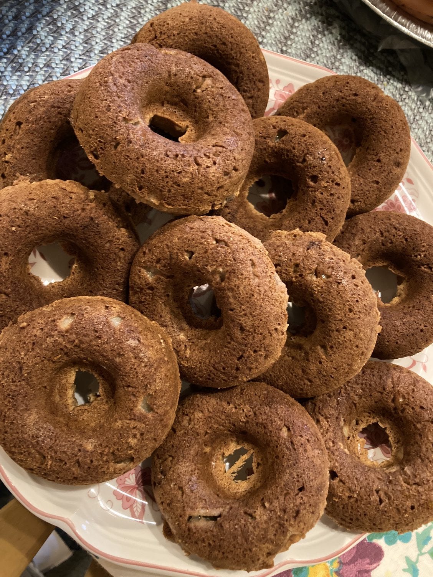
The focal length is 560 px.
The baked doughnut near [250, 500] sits 243 mm from the camera.
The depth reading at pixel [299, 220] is 262 mm.
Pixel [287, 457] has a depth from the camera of 241 mm.
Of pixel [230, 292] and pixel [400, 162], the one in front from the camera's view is pixel [230, 292].
